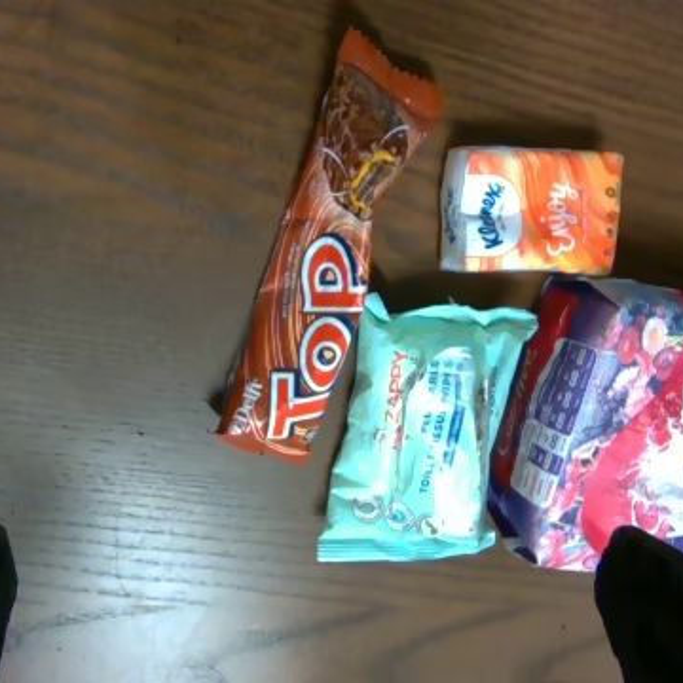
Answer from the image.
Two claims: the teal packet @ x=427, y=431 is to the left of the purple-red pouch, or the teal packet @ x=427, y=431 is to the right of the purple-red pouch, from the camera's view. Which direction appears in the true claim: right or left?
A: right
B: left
B: left
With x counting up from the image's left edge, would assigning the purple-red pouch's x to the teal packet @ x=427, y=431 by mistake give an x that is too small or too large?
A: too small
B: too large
B: too large
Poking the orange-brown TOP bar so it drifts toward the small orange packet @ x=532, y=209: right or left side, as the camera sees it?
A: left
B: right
A: left
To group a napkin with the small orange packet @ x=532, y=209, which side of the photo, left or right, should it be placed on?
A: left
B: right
B: right
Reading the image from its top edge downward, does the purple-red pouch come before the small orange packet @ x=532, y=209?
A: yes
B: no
B: no
